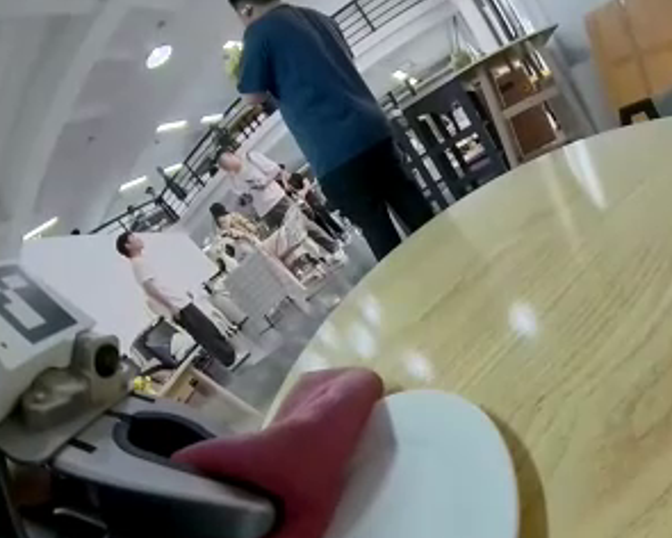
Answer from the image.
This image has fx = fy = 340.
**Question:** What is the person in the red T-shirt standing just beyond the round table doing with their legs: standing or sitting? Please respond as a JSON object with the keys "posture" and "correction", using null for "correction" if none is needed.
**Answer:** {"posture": "standing", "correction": "The T-shirt of the person standing just beyond the table is dark blue, not red."}

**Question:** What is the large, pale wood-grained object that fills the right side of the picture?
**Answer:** A round wooden table

**Question:** farther from camera: the surface at (447, 368) than the surface at (427, 295)? True or false?
**Answer:** false

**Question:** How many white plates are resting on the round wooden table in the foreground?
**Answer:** There is one white plate on the table.

**Question:** Give me the depth of the surface at (515, 409). Use inches. Just the number.
**Answer:** 5

**Question:** The surface at (515, 409) and the surface at (502, 454): distance (inches)? Just the number.
**Answer:** 1

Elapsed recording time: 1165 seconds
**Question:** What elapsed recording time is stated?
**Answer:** The stated elapsed recording time is 1165 seconds.

**Question:** Which is closest to the camera between the plate at (404, 493) and the surface at (449, 249)?
**Answer:** plate at (404, 493)

